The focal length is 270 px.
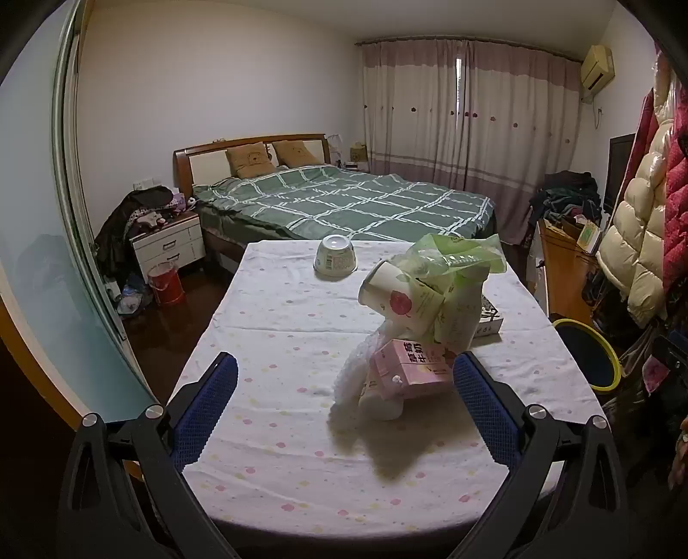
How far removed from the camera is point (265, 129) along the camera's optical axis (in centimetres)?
241.5

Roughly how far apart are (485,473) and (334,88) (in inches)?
151.22

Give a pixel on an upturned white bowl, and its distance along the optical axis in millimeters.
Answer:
[335, 256], 521 millimeters

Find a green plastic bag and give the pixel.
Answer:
(456, 253)

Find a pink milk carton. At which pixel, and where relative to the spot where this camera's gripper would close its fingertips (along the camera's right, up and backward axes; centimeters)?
(410, 372), offset (6.3, -4.6, -9.5)

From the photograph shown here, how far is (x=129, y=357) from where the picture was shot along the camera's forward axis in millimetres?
1134

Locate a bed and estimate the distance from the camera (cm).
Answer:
(344, 202), 172.5 cm

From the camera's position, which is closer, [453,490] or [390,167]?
[453,490]

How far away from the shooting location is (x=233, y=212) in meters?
1.614

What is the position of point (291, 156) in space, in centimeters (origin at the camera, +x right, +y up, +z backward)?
(-53.5, 135.9, -256.4)

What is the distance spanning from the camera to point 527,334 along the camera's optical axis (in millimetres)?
378

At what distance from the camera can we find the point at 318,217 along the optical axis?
1.447m

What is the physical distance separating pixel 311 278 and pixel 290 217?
0.997 meters

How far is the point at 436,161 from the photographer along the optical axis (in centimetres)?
292.7

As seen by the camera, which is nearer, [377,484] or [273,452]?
[377,484]

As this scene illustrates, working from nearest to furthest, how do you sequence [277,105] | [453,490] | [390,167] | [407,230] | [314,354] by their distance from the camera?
1. [453,490]
2. [314,354]
3. [407,230]
4. [277,105]
5. [390,167]

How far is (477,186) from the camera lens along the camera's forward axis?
2736mm

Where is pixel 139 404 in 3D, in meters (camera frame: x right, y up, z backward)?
(-0.812, -0.487, -0.745)

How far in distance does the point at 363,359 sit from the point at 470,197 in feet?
7.343

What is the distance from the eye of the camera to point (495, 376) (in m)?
0.310

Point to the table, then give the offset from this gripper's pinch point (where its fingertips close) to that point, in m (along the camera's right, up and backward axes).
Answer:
(275,430), offset (-0.073, -0.127, -0.123)

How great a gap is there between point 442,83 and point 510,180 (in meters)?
1.466
